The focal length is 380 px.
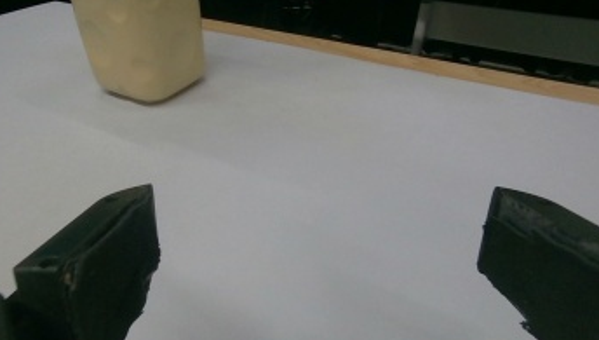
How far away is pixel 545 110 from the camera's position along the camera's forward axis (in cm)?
34.1

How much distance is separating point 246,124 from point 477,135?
18.4cm

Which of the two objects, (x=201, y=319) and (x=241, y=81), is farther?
(x=241, y=81)

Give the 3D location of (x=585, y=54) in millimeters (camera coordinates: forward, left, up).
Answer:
(1455, -1049, 421)

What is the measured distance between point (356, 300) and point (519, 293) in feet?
0.36

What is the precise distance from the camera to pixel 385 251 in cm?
20.7

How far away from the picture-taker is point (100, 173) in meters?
0.25

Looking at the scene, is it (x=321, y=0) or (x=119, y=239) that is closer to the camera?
(x=119, y=239)

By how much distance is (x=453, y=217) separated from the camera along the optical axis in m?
0.23

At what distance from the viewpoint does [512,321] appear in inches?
6.93

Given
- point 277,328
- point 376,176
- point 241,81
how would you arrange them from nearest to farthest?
point 277,328 → point 376,176 → point 241,81

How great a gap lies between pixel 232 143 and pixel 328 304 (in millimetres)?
150

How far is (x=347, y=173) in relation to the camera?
261 millimetres

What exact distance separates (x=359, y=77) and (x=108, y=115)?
23.8 cm

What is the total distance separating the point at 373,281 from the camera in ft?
0.63

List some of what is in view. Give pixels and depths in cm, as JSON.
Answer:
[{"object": "cup", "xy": [141, 34], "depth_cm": 28.8}]

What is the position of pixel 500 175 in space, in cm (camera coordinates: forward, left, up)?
(26.5, -13.7, -0.4)

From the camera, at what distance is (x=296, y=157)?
27.3 centimetres
